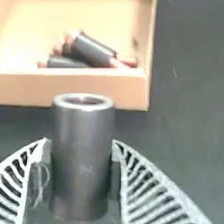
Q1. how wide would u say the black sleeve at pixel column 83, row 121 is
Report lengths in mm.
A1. 18

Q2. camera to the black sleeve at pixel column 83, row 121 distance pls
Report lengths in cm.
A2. 11.4

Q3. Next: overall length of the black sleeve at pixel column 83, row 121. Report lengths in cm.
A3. 4.0

